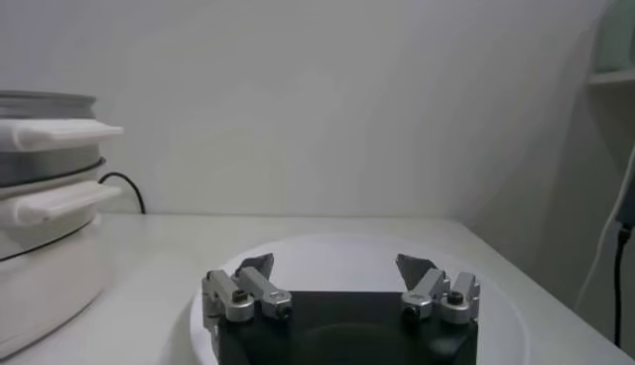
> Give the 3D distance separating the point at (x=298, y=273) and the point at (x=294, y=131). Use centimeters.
28.6
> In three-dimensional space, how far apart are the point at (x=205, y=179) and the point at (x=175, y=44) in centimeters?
24.7
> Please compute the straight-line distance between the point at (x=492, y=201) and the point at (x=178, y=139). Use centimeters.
62.9
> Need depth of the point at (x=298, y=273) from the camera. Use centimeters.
42.1
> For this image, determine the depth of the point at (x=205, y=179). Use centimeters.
62.9
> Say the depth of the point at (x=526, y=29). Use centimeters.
57.3
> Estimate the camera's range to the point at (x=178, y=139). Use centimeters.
61.1
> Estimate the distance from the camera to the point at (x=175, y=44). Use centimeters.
57.0
